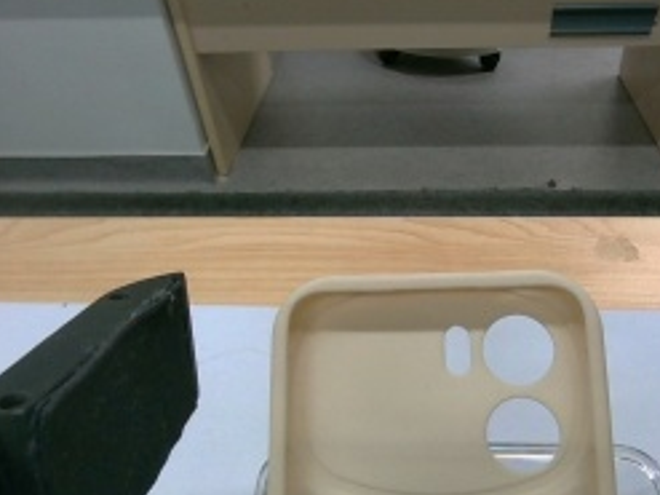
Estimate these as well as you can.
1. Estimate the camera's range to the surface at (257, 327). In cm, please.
Maybe 28.4 cm.
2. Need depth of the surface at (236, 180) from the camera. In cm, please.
About 155.1 cm from the camera.
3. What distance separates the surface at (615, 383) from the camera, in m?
Around 0.232 m.
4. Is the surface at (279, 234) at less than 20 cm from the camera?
nope
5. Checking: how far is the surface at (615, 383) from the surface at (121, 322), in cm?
They're about 22.3 cm apart.
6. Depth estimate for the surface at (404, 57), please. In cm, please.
It's about 201.7 cm away.
